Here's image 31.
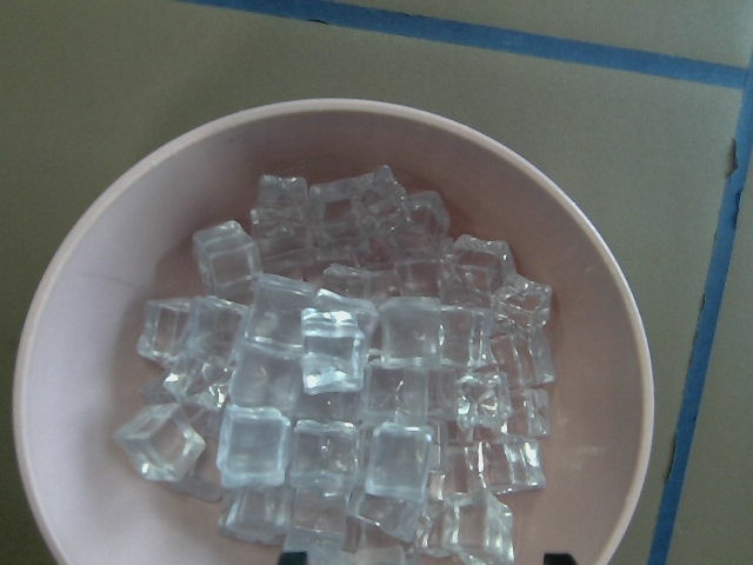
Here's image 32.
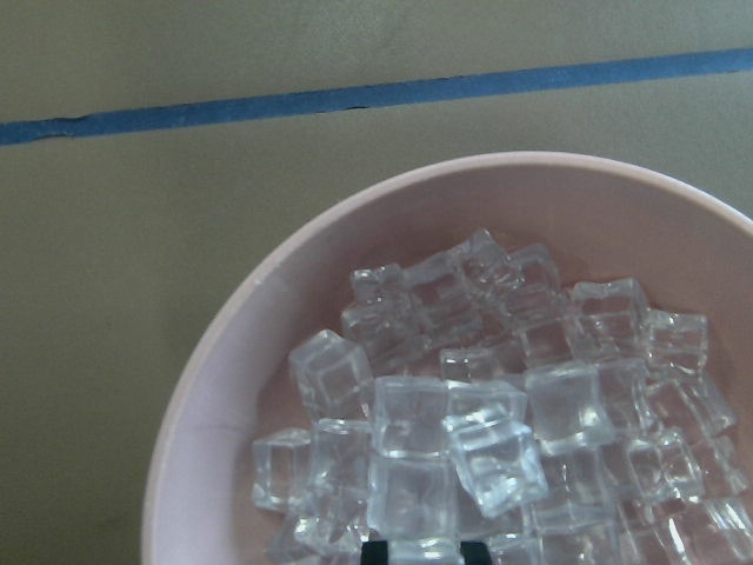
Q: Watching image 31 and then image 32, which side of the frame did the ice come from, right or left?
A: Left
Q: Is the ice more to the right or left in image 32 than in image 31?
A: Right
